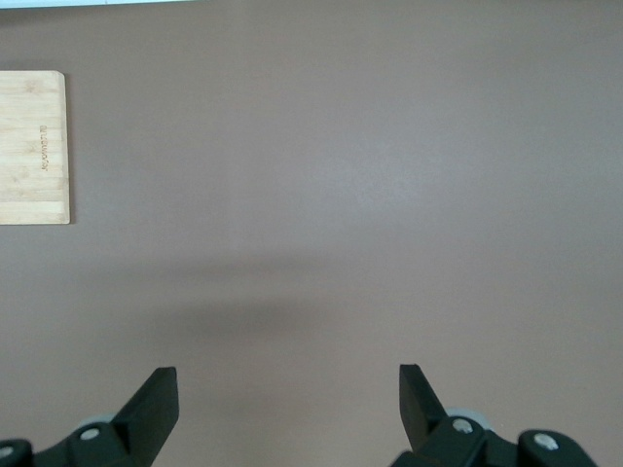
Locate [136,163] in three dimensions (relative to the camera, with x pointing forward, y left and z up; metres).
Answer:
(0.599, 0.283, 0.114)

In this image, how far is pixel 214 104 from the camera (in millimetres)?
592

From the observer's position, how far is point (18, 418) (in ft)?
2.051

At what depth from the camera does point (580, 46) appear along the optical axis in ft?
1.892

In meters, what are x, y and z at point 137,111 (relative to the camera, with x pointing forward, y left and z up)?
(0.595, 0.280, 0.197)

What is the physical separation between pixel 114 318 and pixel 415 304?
0.490m

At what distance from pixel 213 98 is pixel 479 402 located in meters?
0.650

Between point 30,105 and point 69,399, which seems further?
point 69,399

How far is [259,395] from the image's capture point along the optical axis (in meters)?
0.616

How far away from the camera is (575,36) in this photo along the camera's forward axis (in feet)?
1.890

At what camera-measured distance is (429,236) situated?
1.961 feet

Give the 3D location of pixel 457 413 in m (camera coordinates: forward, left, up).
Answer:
(0.599, -0.229, -0.287)

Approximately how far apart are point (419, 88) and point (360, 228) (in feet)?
0.777

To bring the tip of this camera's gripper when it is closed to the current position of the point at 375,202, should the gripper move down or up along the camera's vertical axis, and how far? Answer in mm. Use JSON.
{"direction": "up", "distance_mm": 111}

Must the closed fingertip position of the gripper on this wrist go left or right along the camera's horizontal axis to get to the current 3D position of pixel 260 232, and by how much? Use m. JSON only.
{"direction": "left", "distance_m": 0.075}

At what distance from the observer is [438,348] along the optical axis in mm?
607

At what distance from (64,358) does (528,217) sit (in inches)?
31.03

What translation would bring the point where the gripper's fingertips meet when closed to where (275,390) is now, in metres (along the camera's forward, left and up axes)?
(0.452, 0.051, -0.195)

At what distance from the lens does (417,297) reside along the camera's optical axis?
1.979ft

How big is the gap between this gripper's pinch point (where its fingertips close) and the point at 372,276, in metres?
0.451

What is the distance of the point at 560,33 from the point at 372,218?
15.97 inches

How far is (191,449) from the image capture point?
0.623 meters

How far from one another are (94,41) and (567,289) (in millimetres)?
849
